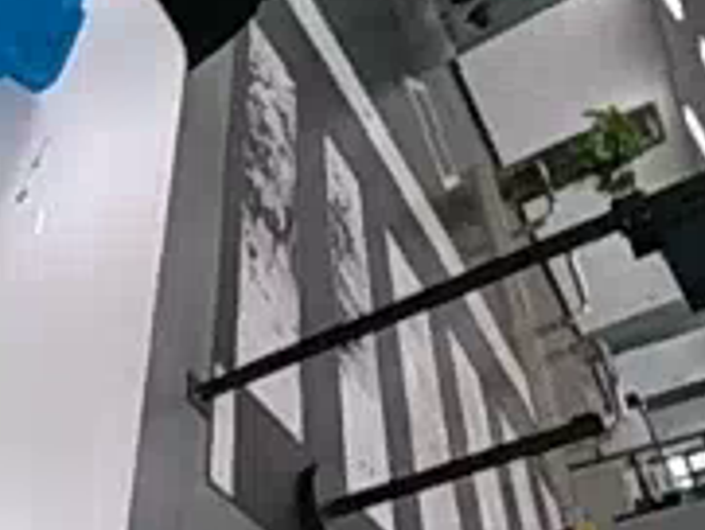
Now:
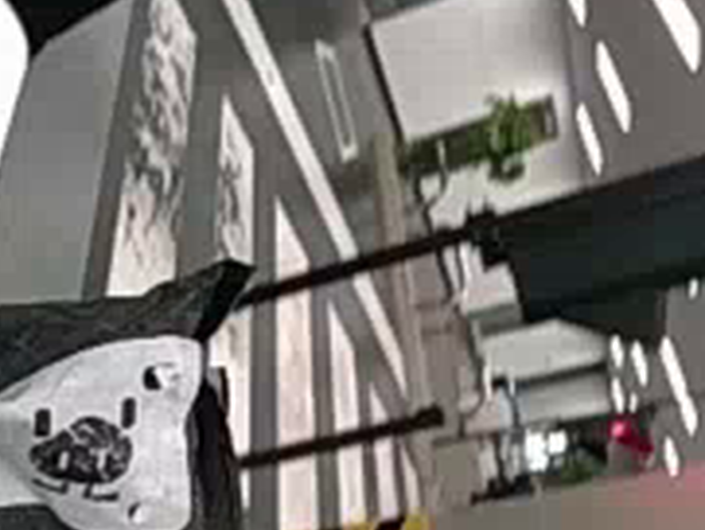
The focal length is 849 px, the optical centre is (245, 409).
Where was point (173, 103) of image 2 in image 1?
[279, 144]
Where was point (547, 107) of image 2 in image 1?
[649, 113]
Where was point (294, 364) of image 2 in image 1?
[422, 393]
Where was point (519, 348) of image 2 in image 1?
[649, 364]
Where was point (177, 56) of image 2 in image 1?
[278, 100]
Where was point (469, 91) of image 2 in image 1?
[566, 107]
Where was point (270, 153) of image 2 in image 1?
[375, 186]
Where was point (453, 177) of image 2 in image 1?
[559, 194]
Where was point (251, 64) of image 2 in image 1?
[347, 103]
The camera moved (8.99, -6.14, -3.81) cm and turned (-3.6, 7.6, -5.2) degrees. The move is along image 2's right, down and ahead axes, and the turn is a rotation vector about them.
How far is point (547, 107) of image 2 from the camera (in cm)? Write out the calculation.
Match in image 1: (649, 113)
Lens distortion: small
Without the rotation = (649, 113) rotated by (3.6, -7.6, 5.2) degrees = (552, 102)
Shift in x = 552 − 547 = 5 px, too small to triangulate
Depth by eye ≈ 954.3 cm
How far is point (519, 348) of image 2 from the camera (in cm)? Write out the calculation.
Match in image 1: (649, 364)
Lens distortion: small
Without the rotation = (649, 364) rotated by (3.6, -7.6, 5.2) degrees = (524, 344)
Shift in x = 524 − 519 = 5 px, too small to triangulate
Depth by eye ≈ 1032.1 cm
